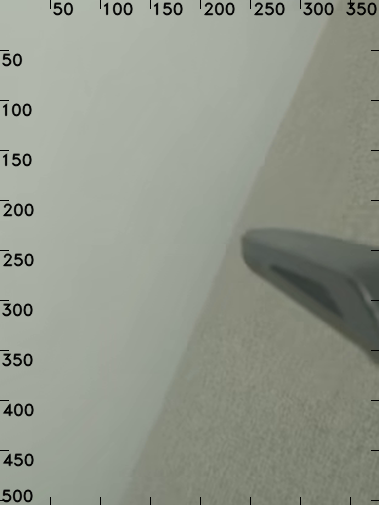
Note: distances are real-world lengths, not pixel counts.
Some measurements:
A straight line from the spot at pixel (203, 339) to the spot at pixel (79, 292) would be 18 cm long.
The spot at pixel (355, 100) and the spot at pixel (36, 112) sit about 32 cm from each other.
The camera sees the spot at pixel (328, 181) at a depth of 40 cm.
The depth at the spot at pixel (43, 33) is 57 cm.
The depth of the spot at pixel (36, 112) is 58 cm.
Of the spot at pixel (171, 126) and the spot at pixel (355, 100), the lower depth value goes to the spot at pixel (355, 100).
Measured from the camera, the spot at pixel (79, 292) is 61 cm away.
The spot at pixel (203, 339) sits 47 cm from the camera.
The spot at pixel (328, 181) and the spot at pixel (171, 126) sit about 27 cm from each other.
